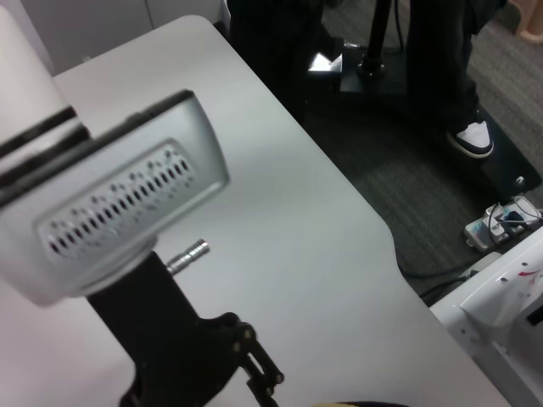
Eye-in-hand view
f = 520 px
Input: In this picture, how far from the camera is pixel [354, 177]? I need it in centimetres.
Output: 145.4
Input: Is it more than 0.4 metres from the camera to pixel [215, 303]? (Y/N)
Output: Y
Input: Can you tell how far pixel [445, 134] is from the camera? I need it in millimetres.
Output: 1365
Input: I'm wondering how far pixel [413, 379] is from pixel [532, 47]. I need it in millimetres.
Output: 1572
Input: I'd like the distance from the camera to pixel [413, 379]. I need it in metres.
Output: 0.463
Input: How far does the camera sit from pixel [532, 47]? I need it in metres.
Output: 1.685
